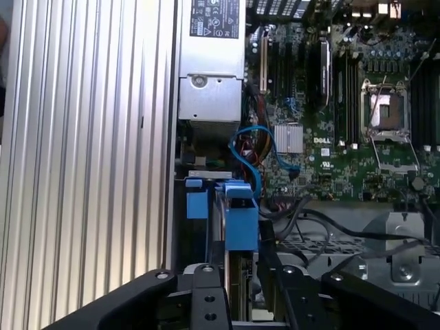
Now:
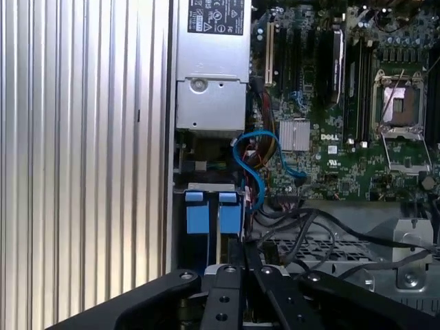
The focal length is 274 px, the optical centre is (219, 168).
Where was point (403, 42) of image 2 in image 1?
[386, 55]
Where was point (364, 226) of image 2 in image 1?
[358, 226]
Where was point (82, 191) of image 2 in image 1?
[86, 192]
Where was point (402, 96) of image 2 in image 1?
[388, 103]
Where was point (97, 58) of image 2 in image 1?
[105, 69]
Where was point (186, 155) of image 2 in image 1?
[187, 149]
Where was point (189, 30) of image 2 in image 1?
[191, 34]
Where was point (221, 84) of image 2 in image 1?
[219, 81]
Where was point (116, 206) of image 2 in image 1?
[118, 207]
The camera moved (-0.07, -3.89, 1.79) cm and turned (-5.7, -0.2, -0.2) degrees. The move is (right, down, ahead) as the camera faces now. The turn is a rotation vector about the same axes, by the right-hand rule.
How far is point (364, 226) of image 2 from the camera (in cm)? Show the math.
Match in image 1: (358, 226)
Lens distortion: small
Without the rotation = (358, 226) rotated by (5.7, 0.2, 0.2) degrees = (357, 199)
Disparity in y = 199 - 226 = -27 px
Pixels from centre = 199 - 168 = 31 px
Depth = (focal length × move down - pixels from centre × move ahead) / disparity = (274 × (-3.89) - 31 × 1.79) / (-27) = (-1065.86 - 55.49) / (-27) = -1121.35 / (-27) = 41.5 cm
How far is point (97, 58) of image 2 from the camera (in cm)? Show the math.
Match in image 1: (105, 69)
Lens distortion: small
Without the rotation = (105, 69) rotated by (5.7, 0.2, 0.2) degrees = (102, 37)
Disparity in y = 37 - 58 = -21 px
Pixels from centre = 37 - 168 = -131 px
Depth = (focal length × move down - pixels from centre × move ahead) / disparity = (274 × (-3.89) - (-131) × 1.79) / (-21) = (-1065.86 - (-234.49)) / (-21) = -831.37 / (-21) = 39.6 cm
